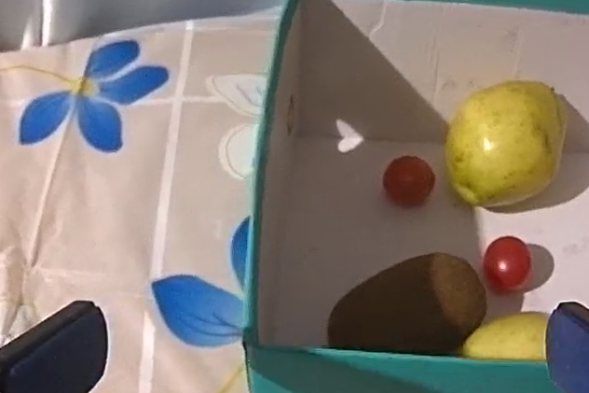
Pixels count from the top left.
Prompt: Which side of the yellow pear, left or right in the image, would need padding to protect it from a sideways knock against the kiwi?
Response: left

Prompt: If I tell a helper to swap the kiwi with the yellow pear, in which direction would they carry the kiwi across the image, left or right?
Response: right

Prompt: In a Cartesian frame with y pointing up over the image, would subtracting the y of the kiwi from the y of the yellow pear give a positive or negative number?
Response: positive

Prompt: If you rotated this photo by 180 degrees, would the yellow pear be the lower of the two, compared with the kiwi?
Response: yes

